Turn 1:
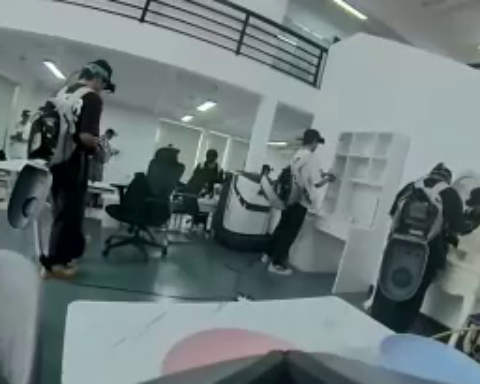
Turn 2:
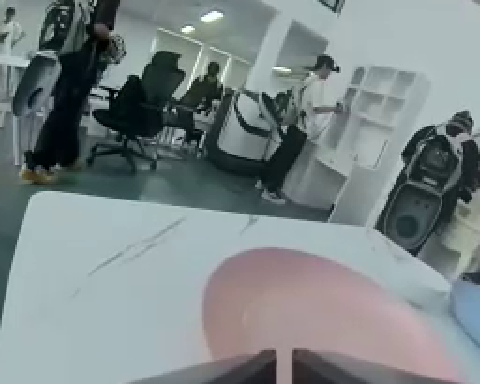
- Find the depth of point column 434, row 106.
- approx. 2.40m
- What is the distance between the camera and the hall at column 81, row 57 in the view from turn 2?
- approx. 1.66m
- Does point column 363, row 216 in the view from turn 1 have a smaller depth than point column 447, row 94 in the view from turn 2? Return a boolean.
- false
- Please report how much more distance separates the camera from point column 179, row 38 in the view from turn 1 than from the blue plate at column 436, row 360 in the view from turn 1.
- approx. 3.32m
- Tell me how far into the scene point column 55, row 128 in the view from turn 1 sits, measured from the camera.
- approx. 1.74m
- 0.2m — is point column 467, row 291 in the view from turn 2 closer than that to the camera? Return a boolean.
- false
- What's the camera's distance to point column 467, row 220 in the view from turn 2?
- approx. 1.85m
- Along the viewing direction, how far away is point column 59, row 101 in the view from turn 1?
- approx. 1.76m
